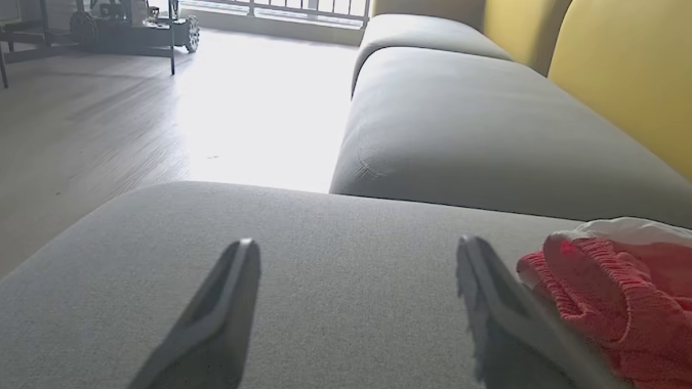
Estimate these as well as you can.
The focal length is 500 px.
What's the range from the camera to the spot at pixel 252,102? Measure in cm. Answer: It's 192.9 cm away.
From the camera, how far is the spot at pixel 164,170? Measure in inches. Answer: Estimated at 52.8 in.
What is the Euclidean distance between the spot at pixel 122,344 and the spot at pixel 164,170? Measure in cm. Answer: I get 107.9 cm.
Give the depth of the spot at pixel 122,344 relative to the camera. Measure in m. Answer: Around 0.329 m.
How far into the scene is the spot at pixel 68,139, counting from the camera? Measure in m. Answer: That's 1.459 m.
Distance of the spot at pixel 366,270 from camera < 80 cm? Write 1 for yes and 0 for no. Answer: 1
